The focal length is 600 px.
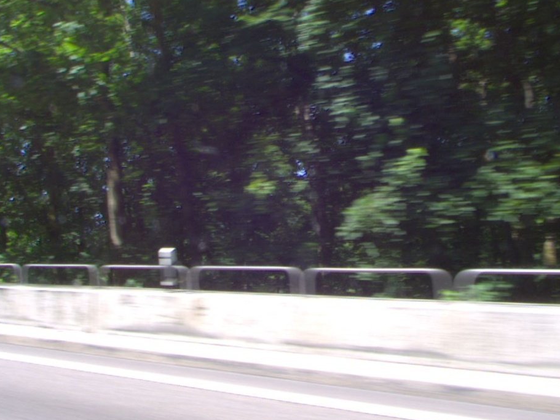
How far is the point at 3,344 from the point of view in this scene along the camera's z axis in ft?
32.9

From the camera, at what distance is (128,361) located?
854cm

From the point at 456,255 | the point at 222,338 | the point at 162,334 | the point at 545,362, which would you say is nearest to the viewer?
the point at 545,362

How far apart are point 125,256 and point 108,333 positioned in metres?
9.86

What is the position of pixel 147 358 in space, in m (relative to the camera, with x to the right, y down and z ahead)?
(-1.89, 2.02, 8.42)

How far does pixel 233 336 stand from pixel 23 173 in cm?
1482

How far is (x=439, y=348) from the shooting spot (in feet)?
23.1

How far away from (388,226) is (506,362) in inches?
229

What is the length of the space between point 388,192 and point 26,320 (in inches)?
286

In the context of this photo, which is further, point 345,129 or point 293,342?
point 345,129

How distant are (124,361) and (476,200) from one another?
22.0 feet

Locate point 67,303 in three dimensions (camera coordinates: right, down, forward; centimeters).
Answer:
(-375, 158, 1047)

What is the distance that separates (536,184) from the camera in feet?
36.8

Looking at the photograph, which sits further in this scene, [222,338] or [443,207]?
[443,207]

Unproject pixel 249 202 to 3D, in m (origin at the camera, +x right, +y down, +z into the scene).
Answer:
(-0.64, -0.16, 12.49)

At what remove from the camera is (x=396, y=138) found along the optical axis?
1207 cm

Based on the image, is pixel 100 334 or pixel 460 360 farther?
pixel 100 334

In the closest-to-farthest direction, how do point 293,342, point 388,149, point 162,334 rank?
point 293,342
point 162,334
point 388,149

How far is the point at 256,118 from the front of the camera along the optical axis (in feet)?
56.3

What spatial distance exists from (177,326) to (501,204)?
635cm

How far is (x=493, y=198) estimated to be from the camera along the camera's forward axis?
11438 mm

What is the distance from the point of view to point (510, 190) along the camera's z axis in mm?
10918

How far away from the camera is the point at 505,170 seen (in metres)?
11.4
